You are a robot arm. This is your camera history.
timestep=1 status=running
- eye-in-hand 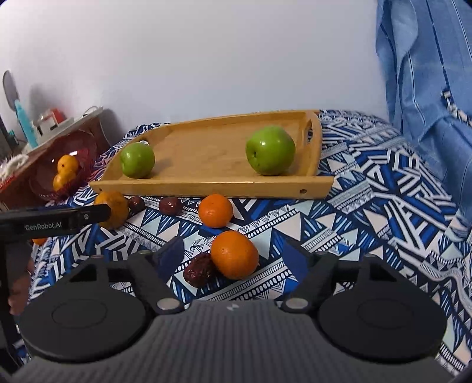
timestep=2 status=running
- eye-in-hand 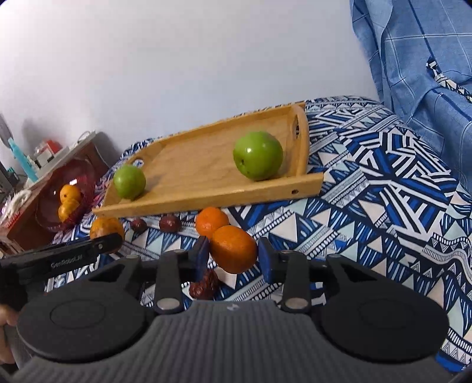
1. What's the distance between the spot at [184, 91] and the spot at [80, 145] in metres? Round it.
Around 0.42 m.
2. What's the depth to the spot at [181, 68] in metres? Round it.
Somewhere near 0.55 m.
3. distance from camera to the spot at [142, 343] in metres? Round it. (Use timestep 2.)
0.04 m.
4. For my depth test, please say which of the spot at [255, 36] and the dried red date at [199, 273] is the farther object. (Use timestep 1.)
Probably the spot at [255, 36].
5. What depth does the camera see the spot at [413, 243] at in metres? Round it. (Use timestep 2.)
Somewhere near 0.15 m.
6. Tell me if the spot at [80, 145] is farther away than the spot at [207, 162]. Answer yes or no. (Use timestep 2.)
Yes.
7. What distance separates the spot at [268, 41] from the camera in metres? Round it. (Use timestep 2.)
Somewhere near 0.47 m.
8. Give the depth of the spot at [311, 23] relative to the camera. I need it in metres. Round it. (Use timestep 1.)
Maybe 0.42 m.
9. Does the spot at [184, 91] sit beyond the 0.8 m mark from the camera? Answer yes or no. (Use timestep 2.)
No.
